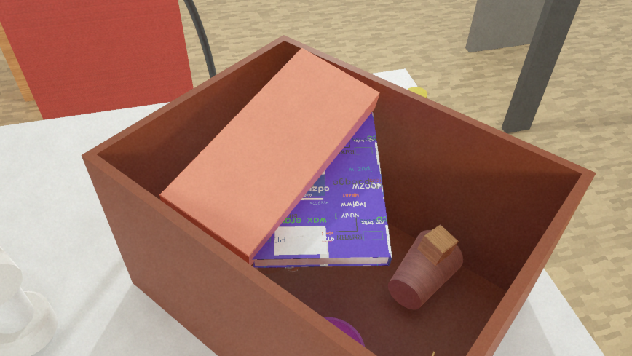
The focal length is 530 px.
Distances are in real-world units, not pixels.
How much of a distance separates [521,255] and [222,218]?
1.162 feet

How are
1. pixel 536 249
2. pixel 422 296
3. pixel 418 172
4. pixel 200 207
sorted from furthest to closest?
pixel 418 172
pixel 422 296
pixel 200 207
pixel 536 249

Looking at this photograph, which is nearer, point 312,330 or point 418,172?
point 312,330

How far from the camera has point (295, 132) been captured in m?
0.550

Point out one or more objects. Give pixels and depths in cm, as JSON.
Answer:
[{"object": "cube", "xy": [437, 244], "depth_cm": 60.3}, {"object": "box", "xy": [271, 153], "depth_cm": 53.4}, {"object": "cup", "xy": [421, 275], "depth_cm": 61.4}]

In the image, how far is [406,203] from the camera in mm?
696

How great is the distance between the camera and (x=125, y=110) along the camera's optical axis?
92.0 centimetres

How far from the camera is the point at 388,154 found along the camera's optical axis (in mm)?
667

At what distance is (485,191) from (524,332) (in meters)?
0.181

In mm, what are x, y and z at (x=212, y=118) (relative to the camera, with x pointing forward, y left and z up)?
(630, 124, 71)

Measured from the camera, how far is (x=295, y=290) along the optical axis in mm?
662

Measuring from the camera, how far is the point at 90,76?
190.6cm

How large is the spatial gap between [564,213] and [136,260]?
448 mm

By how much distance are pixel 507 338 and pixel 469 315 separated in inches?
1.93

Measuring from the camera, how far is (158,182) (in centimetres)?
60.6

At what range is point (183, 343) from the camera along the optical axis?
61.2 cm

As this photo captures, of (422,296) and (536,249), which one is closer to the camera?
(536,249)

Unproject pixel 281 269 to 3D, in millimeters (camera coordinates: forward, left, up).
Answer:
(683, 45, -118)
